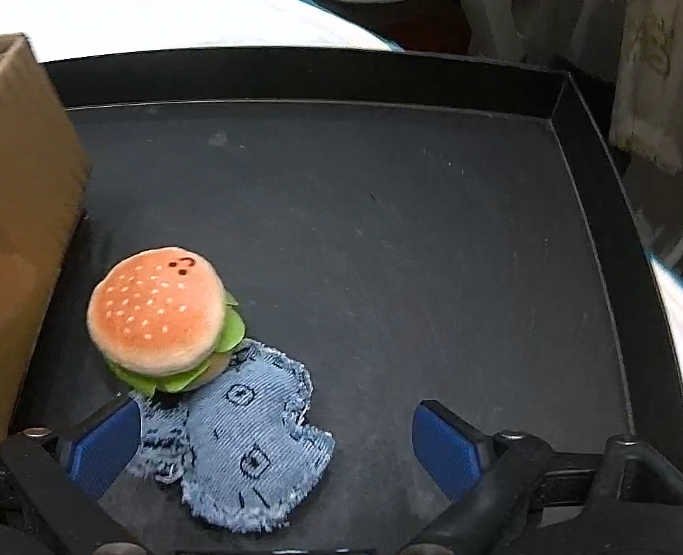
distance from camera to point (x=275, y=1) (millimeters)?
Roughly 335 millimeters.

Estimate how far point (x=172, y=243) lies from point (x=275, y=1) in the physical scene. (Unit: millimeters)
Roughly 217 millimeters.

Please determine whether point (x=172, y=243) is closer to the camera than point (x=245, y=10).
Yes.

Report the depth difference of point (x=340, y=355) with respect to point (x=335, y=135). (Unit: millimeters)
Roughly -65 millimeters.

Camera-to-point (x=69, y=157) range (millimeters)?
Roughly 188 millimeters.

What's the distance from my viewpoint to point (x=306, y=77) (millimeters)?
Roughly 263 millimeters.

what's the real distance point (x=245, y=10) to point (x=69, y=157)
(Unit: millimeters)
Roughly 204 millimeters.

